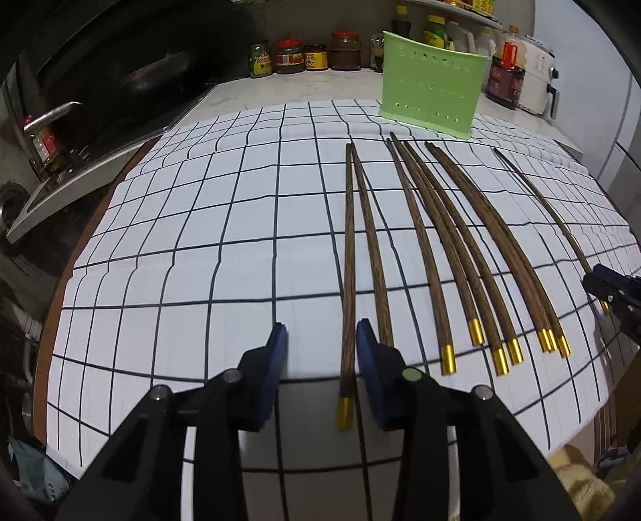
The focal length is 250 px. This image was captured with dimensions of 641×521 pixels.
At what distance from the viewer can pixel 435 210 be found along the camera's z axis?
0.18m

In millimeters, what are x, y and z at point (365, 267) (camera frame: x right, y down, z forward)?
(29, -1, 151)

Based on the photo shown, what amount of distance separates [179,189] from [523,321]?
319 millimetres

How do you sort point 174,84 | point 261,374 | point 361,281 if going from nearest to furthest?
point 261,374, point 361,281, point 174,84

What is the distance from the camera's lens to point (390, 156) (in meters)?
0.23

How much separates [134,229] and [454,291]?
0.893ft

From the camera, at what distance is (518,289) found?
0.451ft

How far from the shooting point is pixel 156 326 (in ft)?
0.43

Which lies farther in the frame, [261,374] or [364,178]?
[364,178]

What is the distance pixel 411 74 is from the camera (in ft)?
0.75

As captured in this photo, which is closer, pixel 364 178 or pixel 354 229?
pixel 354 229

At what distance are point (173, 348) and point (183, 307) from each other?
2.7 centimetres

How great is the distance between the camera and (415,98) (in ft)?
0.84

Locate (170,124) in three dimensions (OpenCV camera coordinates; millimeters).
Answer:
(-295, -286, 357)

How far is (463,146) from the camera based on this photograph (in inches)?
9.82

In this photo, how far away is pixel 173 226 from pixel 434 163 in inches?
10.25

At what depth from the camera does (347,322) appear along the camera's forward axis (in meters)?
0.13
